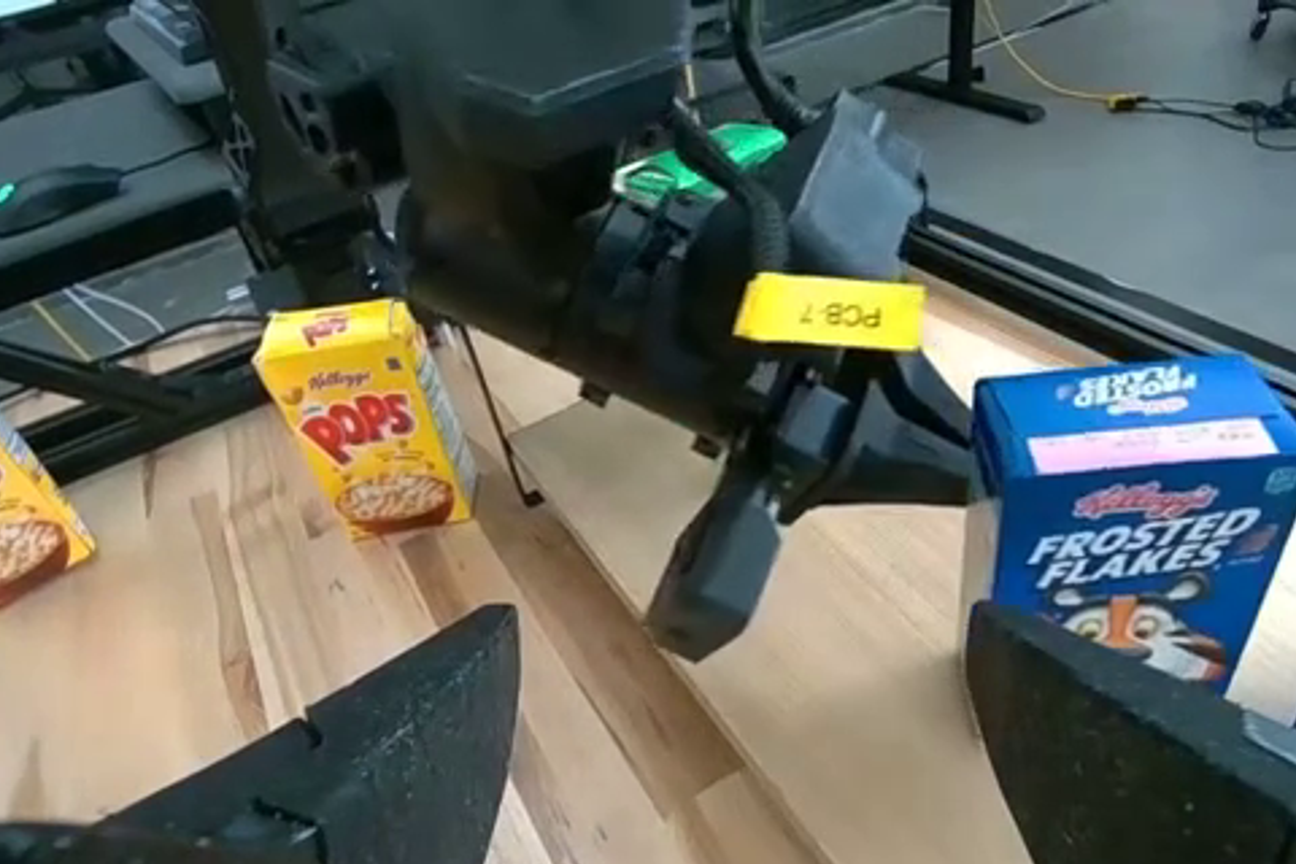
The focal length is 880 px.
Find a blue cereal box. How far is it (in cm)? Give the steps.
Position in the image: (1148, 460)
Opposite edges: (976, 439), (1283, 542)
Size in pixels = sqrt((1283 - 976)^2 + (542 - 439)^2) = 324 px
True size ≈ 8.2 cm
Depth = focal length * true size / size in pixels = 880 * 8.2 / 324 = 22.3 cm
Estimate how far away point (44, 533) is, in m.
0.505
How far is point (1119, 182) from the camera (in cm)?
277.9
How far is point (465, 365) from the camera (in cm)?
63.3
